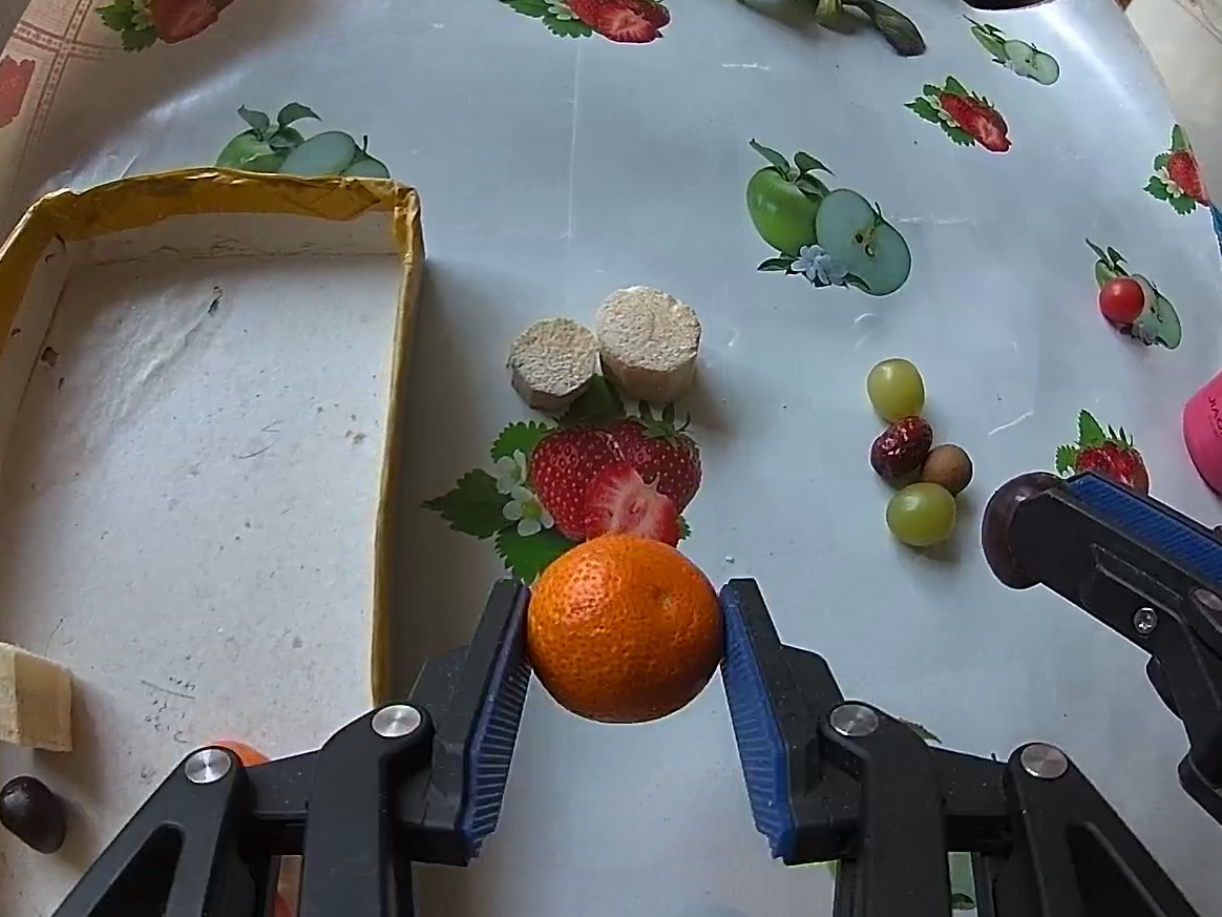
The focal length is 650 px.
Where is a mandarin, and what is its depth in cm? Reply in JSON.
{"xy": [623, 616], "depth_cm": 10.4}
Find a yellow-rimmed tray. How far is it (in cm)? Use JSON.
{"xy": [150, 474], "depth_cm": 19.0}
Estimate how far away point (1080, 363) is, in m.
0.292
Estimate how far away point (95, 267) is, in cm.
21.3
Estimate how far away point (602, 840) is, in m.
0.168
